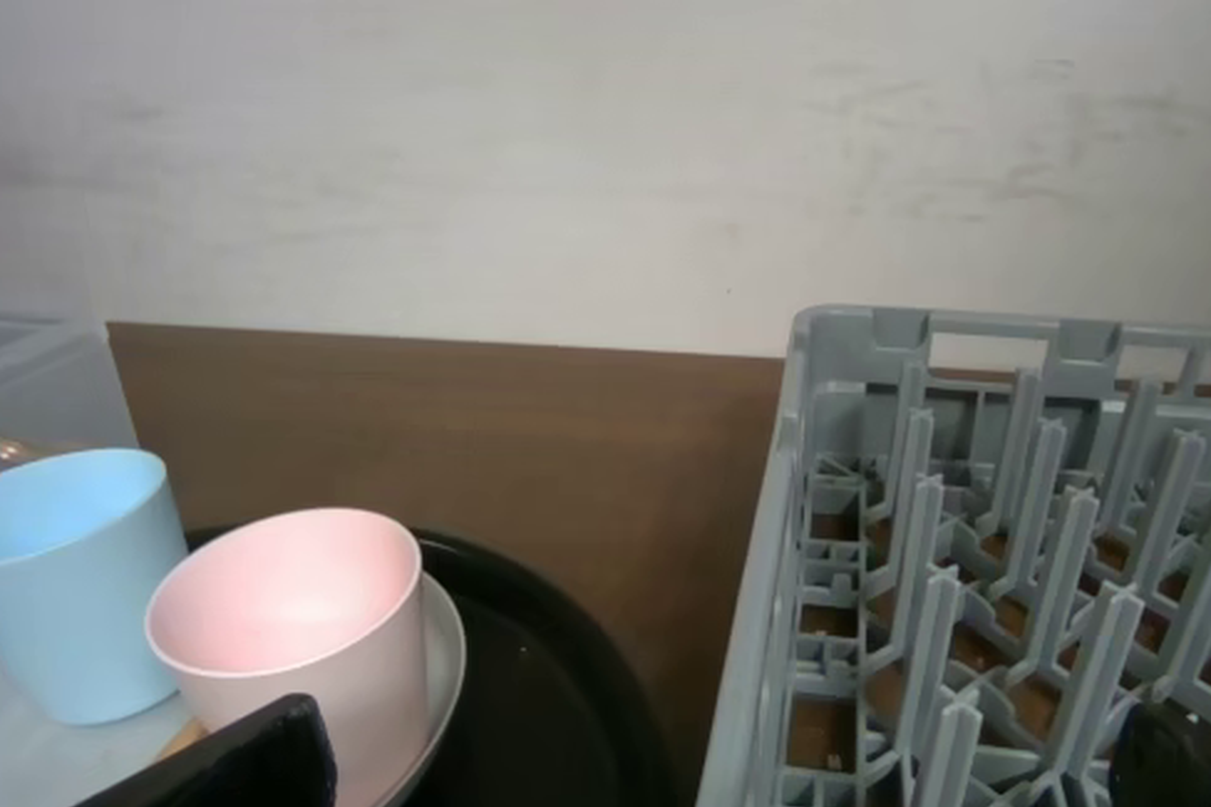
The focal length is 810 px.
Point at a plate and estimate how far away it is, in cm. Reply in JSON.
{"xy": [13, 766], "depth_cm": 28.6}
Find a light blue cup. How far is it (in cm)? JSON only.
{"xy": [63, 617], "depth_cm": 26.5}
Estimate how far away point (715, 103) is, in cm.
54.3
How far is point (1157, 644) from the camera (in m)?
0.338
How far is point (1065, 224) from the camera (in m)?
0.550
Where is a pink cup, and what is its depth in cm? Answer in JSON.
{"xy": [284, 609], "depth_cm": 27.6}
